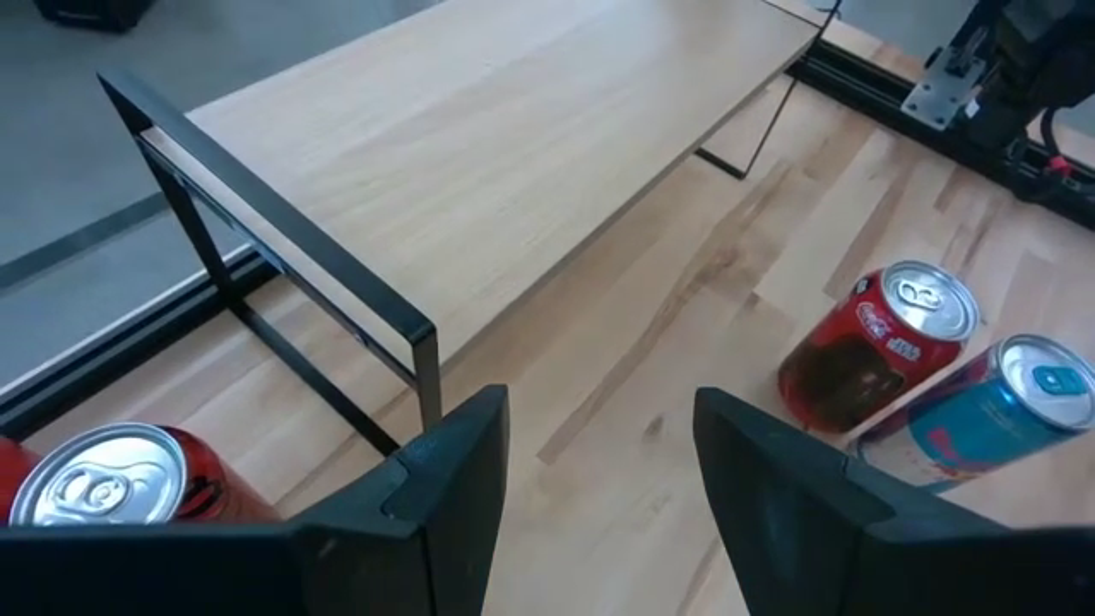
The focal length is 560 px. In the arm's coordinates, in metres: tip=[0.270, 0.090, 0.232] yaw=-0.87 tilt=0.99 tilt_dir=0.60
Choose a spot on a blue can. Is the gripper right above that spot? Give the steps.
Blue can: pixel (1010, 408)
Spot straight below the gripper: (511, 609)
Gap right in the picture ≈ 0.227 m
Gap up in the picture ≈ 0.070 m
Picture right, in the arm's axes = (cos(yaw), sin(yaw)) = (cos(-0.87), sin(-0.87)) = (0.645, -0.764)
Picture up, in the arm's axes = (-sin(yaw), cos(yaw)) = (0.764, 0.645)
Move = gap right × picture right + gap up × picture up = 0.227 × (0.645, -0.764) + 0.070 × (0.764, 0.645) = (0.200, -0.128) m
New position = tip + move = (0.270, 0.090) + (0.200, -0.128) = (0.470, -0.038) m
Distance to move = √(0.200² + (-0.128)²) = 0.237 m
Lined up (within 0.02 m)? 0.237 ≥ 0.02, so no
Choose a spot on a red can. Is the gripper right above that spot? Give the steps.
Red can: pixel (892, 334)
Spot straight below the gripper: (511, 609)
Gap right in the picture ≈ 0.191 m
Gap up in the picture ≈ 0.116 m
Picture right, in the arm's axes = (cos(yaw), sin(yaw)) = (cos(-0.87), sin(-0.87)) = (0.645, -0.764)
Picture up, in the arm's axes = (-sin(yaw), cos(yaw)) = (0.764, 0.645)
Move = gap right × picture right + gap up × picture up = 0.191 × (0.645, -0.764) + 0.116 × (0.764, 0.645) = (0.212, -0.071) m
New position = tip + move = (0.270, 0.090) + (0.212, -0.071) = (0.482, 0.019) m
Distance to move = √(0.212² + (-0.071)²) = 0.224 m
Lined up (within 0.02 m)? 0.224 ≥ 0.02, so no
